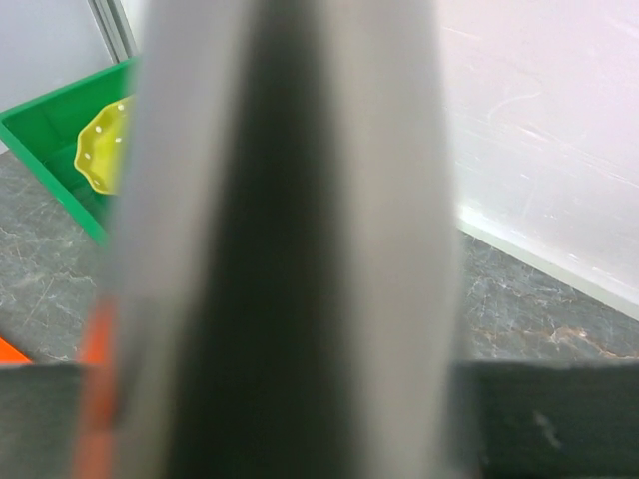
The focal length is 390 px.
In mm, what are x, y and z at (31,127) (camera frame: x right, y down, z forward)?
(-309, -122, 417)

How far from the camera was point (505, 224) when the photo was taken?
0.395 m

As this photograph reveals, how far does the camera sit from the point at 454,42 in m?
0.306

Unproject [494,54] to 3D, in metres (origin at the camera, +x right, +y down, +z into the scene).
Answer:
(0.135, -0.142, 0.294)

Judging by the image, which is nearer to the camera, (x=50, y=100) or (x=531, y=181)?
(x=531, y=181)

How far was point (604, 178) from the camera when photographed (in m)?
0.308

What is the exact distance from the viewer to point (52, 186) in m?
0.338

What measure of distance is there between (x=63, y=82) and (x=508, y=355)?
0.642m

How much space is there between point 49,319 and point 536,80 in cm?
43.9

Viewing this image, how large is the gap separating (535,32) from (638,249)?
8.13 inches

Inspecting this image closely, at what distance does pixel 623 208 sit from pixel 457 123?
0.151 metres

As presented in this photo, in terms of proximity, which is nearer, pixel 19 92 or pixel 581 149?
pixel 581 149

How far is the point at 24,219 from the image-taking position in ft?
1.297

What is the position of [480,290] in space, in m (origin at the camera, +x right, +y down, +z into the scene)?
(0.150, 0.046, 0.359)

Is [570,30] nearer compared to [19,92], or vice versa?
[570,30]

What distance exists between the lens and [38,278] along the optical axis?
1.164 ft

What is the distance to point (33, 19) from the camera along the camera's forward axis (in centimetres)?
47.5

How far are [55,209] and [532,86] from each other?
1.507 ft

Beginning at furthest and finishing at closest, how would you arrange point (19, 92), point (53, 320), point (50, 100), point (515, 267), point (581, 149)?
point (19, 92) → point (50, 100) → point (515, 267) → point (53, 320) → point (581, 149)

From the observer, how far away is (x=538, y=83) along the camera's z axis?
0.290m

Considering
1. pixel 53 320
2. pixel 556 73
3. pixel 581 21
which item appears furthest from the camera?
pixel 53 320

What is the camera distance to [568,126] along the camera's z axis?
0.299 m

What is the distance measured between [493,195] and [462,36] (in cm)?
15.3
